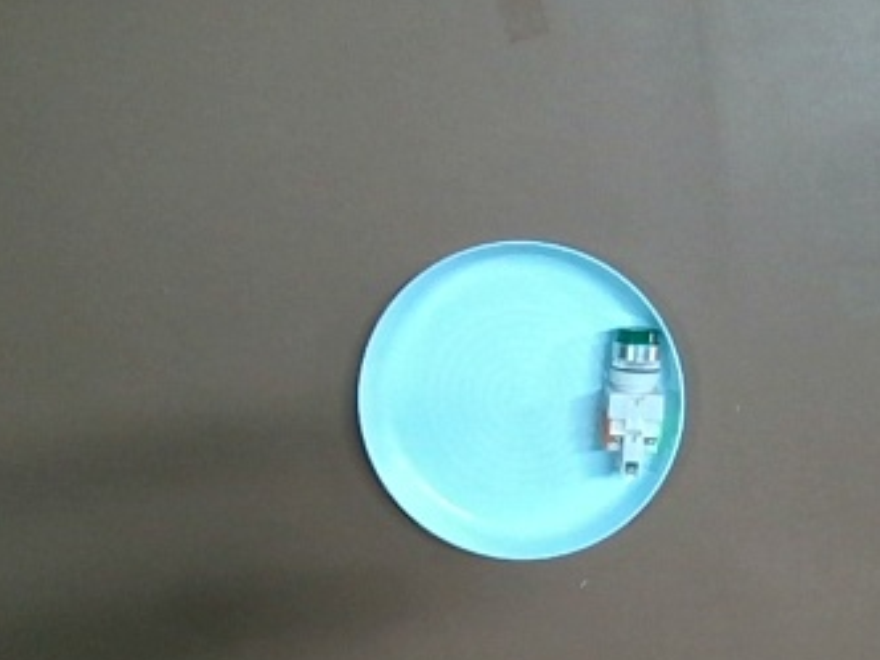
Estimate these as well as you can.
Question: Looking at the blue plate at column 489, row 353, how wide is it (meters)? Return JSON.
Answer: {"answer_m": 0.185}

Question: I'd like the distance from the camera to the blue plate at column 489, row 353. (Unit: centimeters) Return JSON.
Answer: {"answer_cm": 59.2}

